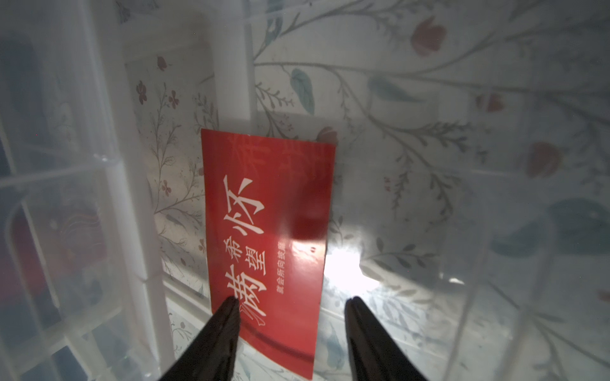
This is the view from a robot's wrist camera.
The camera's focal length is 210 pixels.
(1) How far do I shift left or right to line up with the red postcard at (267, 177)? In cm, please. Number only. Count right as positive.
Solution: -1.8
(2) How far past the fingertips, in the pointing direction, is the red postcard? In cm, please. Number only.
Solution: 5.3
